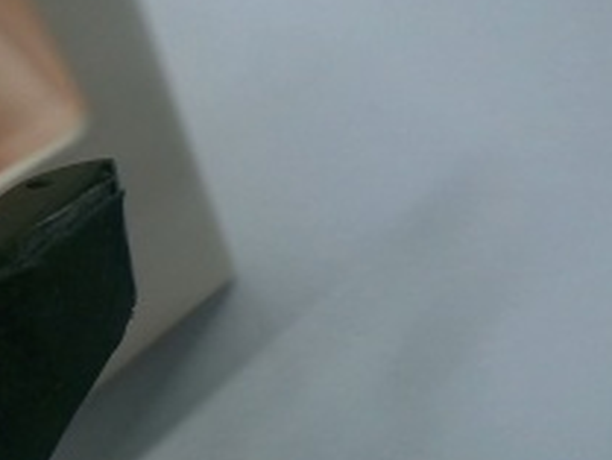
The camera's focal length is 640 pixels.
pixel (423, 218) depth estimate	20.6 cm
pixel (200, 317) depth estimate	19.4 cm
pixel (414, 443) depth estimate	17.4 cm
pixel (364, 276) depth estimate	19.8 cm
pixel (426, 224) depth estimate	20.5 cm
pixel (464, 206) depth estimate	20.7 cm
